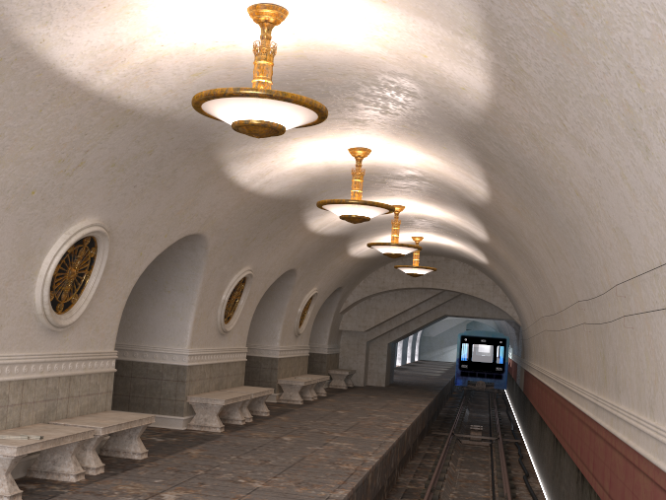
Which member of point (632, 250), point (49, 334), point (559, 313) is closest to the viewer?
point (632, 250)

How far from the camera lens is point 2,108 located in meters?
6.55

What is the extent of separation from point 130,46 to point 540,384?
43.6 feet

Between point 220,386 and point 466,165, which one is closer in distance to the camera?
point 466,165

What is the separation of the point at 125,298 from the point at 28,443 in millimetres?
3337

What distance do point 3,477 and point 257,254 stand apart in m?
7.93

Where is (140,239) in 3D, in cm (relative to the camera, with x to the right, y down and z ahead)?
(-229, -13, 1033)

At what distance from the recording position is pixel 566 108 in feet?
17.5

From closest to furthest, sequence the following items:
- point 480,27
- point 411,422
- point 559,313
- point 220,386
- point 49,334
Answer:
point 480,27, point 49,334, point 559,313, point 220,386, point 411,422

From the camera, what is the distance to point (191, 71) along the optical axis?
7.63 meters

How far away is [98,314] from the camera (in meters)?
10.0

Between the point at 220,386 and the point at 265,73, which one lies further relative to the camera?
the point at 220,386

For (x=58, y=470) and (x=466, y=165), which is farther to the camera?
(x=466, y=165)

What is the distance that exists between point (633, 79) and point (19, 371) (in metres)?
6.58

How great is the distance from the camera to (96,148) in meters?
8.06

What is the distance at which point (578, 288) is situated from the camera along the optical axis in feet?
29.9

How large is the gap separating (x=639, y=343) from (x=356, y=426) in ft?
31.9

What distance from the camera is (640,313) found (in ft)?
19.0

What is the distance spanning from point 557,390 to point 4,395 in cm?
854

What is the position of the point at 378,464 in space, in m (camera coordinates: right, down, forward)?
(0.62, 2.88, 11.69)

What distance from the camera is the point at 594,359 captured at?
8.99m

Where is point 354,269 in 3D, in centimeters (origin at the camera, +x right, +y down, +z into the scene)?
(56, 52, 2308)

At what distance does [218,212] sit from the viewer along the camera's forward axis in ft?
38.9
